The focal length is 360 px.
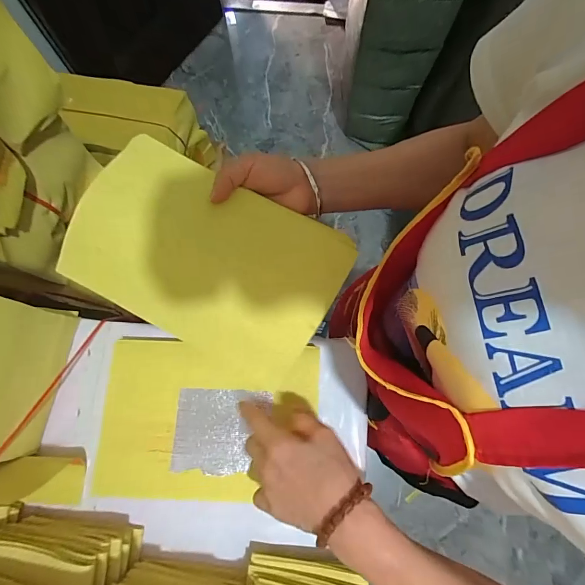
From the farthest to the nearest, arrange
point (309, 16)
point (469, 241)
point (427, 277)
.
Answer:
point (309, 16), point (427, 277), point (469, 241)

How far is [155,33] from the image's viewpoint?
149.6 cm

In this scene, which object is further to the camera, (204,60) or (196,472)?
(204,60)

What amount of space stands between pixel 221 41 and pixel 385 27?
1.039m

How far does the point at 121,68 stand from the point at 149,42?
175 millimetres

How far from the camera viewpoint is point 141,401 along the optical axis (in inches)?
15.64

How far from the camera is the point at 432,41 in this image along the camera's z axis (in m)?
1.046

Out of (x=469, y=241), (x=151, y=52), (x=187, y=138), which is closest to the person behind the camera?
(x=469, y=241)

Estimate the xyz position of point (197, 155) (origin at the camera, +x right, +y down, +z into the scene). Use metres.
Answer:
(-0.342, -0.492, 1.287)

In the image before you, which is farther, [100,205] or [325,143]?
[325,143]

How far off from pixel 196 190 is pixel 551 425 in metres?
0.306

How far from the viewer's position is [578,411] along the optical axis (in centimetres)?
15.3

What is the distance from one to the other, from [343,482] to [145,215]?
0.907 feet

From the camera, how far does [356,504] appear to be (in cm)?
25.2

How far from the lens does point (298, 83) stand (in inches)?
68.16

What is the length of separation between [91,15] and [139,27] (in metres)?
0.176

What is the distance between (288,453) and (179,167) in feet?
0.884

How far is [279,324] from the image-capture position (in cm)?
32.0

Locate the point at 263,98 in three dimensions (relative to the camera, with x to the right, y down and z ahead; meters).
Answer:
(-0.132, -0.897, 1.653)

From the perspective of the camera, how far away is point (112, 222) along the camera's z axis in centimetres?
31.8

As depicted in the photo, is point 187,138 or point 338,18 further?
point 338,18

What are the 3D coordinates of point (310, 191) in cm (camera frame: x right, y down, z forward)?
(1.8, -9.6, 33.9)

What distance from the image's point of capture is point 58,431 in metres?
0.421
